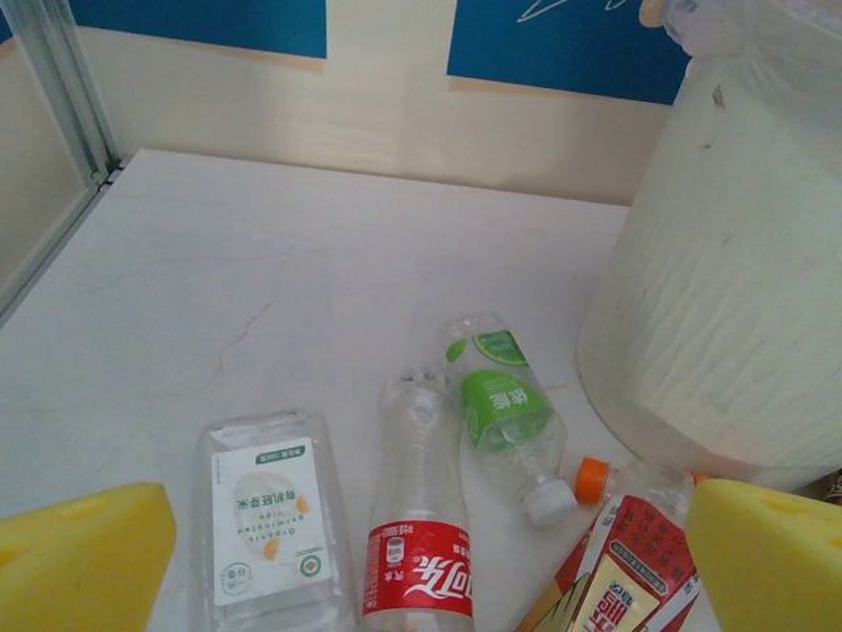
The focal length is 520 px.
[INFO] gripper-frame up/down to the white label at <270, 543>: 0.165 m down
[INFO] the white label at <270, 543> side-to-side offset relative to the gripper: 0.086 m left
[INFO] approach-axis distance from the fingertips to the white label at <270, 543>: 0.132 m
